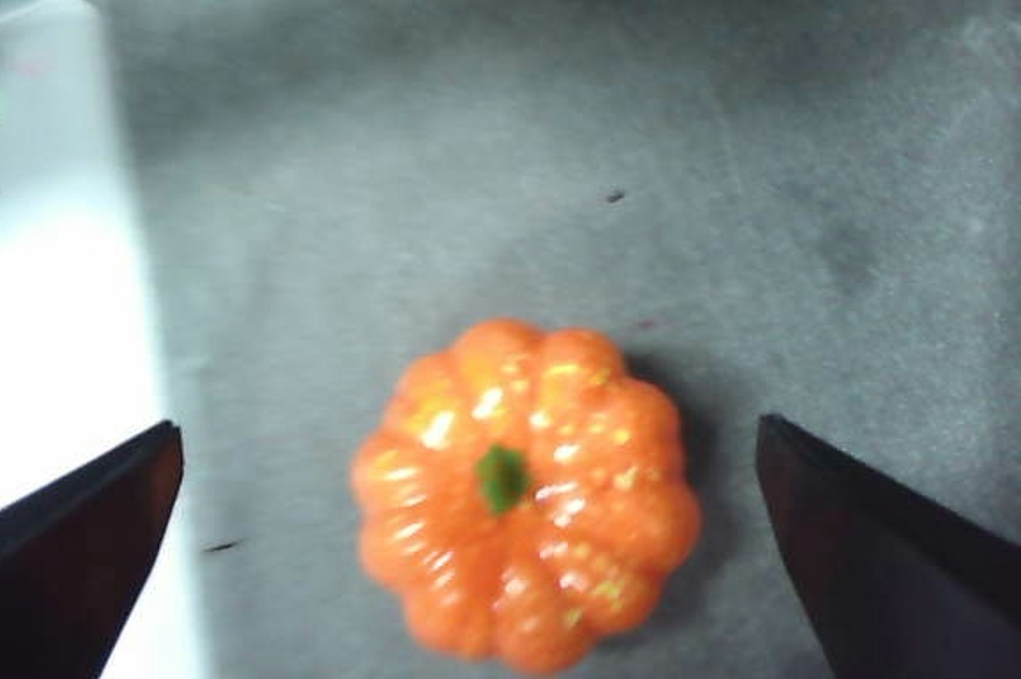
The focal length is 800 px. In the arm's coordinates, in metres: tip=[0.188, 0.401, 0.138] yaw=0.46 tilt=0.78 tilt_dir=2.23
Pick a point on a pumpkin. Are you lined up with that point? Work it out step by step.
Pumpkin: at (522, 495)
Going straight down, the gripper lands at: (523, 486)
Error right in the image ≈ 0.000 m
Error up in the image ≈ -0.001 m
Image right, in the arm's axes = (cos(yaw), sin(yaw)) = (cos(0.46), sin(0.46)) = (0.896, 0.444)
Image up, in the arm's axes = (-sin(yaw), cos(yaw)) = (-0.444, 0.896)
Move = error right · image right + error up · image up = 0.000 · (0.896, 0.444) + (-0.001) · (-0.444, 0.896) = (0.000, -0.001) m
New position = tip + move = (0.188, 0.401) + (0.000, -0.001) = (0.188, 0.400) m
Length of the move = √(0.000² + (-0.001)²) = 0.001 m
Lined up (within 0.02 m)? 0.001 < 0.02, so yes
